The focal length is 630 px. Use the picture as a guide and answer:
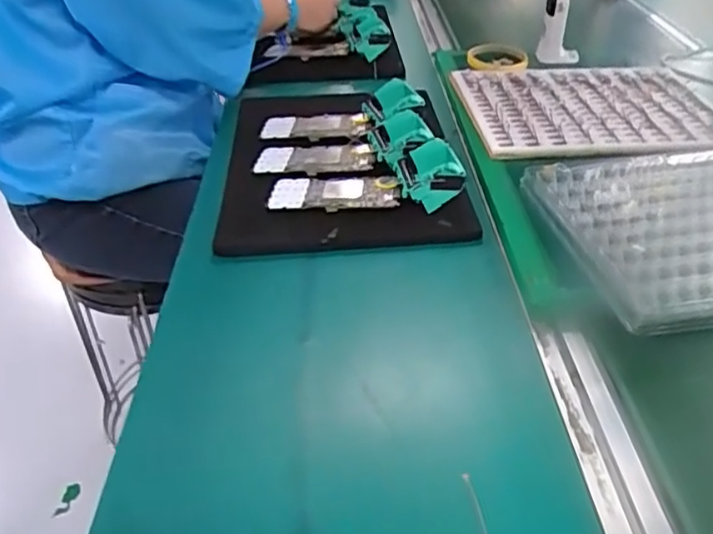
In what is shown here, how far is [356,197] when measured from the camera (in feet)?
2.127

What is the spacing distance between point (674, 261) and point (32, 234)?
84.5 cm

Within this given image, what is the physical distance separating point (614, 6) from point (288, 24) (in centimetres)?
95.5

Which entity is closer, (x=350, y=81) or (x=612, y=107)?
(x=612, y=107)

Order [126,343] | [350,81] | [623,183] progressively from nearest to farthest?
[623,183], [350,81], [126,343]

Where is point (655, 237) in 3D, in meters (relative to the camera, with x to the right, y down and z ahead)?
(0.268, -0.027, 0.547)

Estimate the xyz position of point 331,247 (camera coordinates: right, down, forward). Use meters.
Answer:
(-0.023, -0.019, 0.603)

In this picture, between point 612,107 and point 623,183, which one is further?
point 612,107

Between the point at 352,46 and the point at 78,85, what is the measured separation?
0.435 meters

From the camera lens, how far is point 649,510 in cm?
40.2

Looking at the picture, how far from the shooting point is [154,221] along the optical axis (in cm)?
91.7

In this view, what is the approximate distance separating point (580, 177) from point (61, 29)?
0.687 metres

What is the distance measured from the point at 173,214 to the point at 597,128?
59.6cm

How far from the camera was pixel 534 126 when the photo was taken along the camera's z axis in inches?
29.69

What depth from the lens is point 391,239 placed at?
0.605 meters

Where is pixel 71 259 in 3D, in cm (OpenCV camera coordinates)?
(-42.5, -1.2, 95.9)

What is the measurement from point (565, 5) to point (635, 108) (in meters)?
0.232

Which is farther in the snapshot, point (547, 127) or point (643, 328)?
point (547, 127)

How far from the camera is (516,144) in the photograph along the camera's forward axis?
727 mm

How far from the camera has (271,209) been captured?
0.649m

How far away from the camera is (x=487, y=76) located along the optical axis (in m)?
0.906

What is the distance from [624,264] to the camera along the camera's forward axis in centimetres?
51.5

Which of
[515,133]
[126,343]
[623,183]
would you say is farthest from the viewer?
[126,343]
